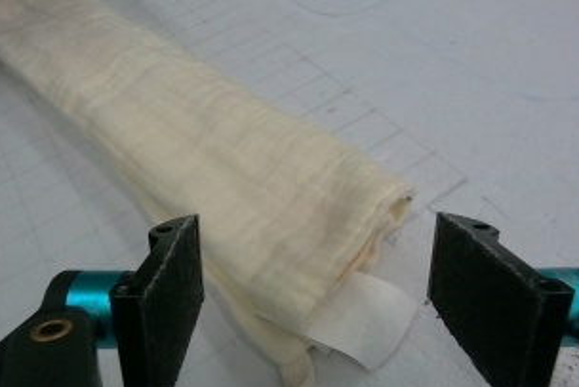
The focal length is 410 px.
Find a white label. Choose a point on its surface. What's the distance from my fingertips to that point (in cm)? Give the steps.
Where the fingertips would meet: at (306, 260), depth ~ 11.2 cm
White label: at (366, 323), depth ~ 14.3 cm
Forward = object depth - fingertip depth = 14.3 - 11.2 = 3.1 cm
Right of the fingertips ~ 2.4 cm
Down from the fingertips ~ 2.4 cm
Distance = sqrt(forward**2 + right**2 + down**2) = sqrt(3.1**2 + 2.4**2 + 2.4**2) = 4.6 cm
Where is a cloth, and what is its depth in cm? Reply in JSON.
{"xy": [233, 180], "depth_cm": 15.8}
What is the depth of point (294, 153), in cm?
15.6
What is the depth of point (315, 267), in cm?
10.8
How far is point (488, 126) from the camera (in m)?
0.192
